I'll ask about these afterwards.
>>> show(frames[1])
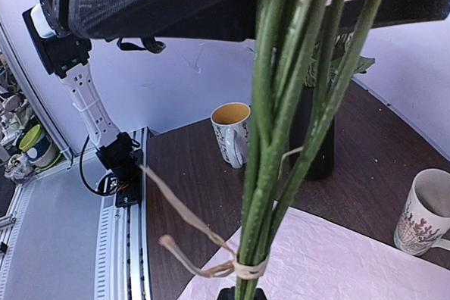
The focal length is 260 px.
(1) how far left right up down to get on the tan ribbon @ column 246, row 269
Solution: 0.1cm to the right, 2.7cm up.
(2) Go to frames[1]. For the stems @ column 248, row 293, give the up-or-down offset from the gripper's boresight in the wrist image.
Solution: 1.5cm up.
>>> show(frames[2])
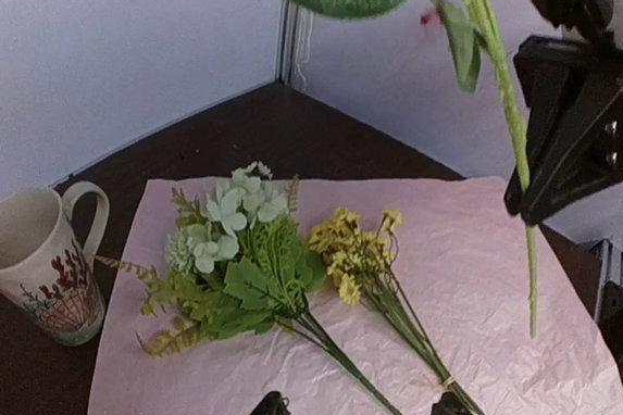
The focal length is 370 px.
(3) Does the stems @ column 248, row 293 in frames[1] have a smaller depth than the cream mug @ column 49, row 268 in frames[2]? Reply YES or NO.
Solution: YES.
